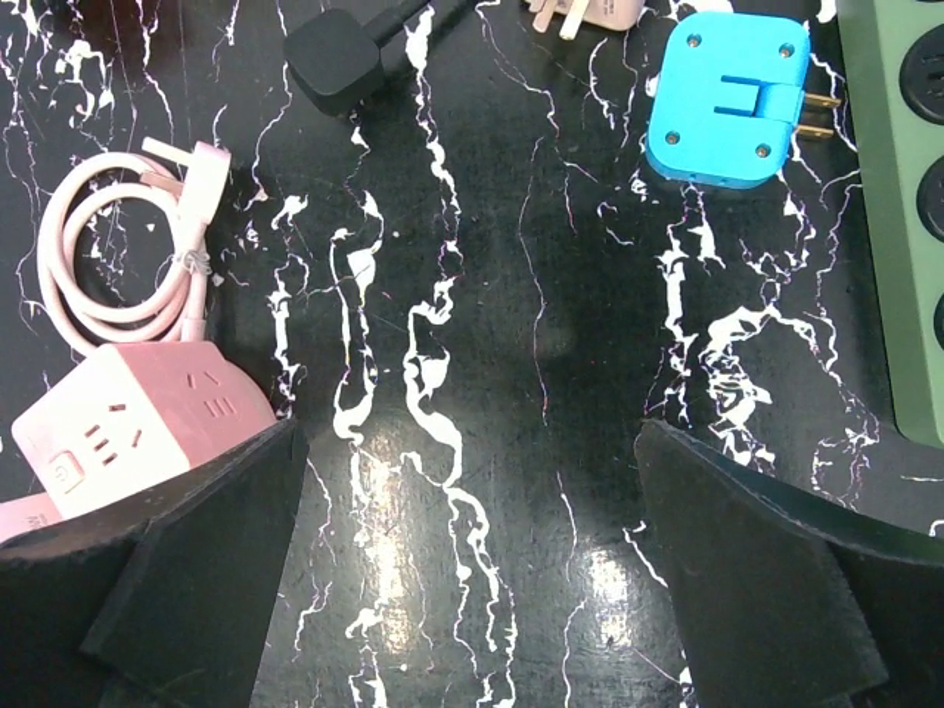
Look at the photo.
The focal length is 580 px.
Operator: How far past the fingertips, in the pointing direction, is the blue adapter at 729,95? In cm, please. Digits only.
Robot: 14.9
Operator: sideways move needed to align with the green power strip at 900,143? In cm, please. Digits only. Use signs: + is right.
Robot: 15.7
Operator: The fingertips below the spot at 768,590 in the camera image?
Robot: Nope
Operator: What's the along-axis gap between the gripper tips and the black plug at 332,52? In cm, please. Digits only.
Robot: 17.5
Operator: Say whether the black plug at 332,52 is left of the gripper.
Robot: Yep
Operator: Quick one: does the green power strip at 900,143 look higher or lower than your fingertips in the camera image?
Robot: Higher
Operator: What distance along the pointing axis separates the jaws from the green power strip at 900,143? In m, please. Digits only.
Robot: 0.113
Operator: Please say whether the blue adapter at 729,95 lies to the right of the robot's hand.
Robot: Yep
